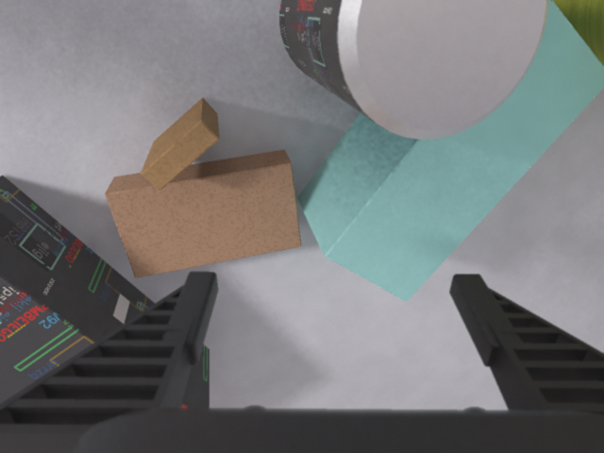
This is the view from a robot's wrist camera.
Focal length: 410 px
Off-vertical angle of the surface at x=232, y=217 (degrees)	90
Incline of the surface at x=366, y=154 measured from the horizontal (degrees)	90
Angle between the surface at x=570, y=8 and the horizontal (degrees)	85
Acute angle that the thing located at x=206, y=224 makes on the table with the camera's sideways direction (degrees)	6
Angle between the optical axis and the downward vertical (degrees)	30
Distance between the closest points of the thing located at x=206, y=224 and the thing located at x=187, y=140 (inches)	0.3
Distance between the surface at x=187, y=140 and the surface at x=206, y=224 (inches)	2.5
